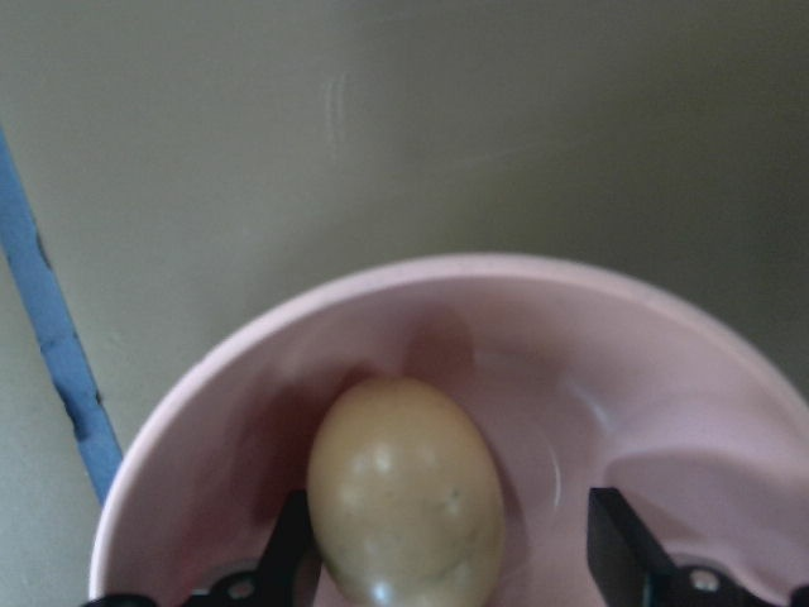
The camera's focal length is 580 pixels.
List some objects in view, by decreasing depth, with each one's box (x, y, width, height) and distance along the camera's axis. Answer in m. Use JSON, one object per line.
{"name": "blue tape strip", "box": [0, 129, 121, 373], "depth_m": 0.144}
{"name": "pink bowl", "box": [90, 254, 719, 353], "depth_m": 0.142}
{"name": "beige egg", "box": [307, 378, 197, 229], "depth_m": 0.117}

